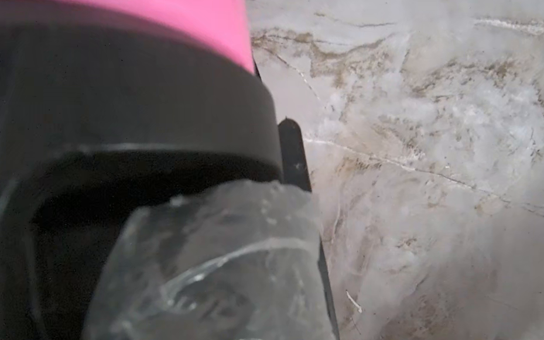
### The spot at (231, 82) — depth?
7.1 cm

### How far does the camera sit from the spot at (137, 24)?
6.6 cm

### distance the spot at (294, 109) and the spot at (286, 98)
0.9 cm

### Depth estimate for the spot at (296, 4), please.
30.7 cm

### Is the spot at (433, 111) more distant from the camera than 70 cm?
no

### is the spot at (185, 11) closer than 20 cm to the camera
yes

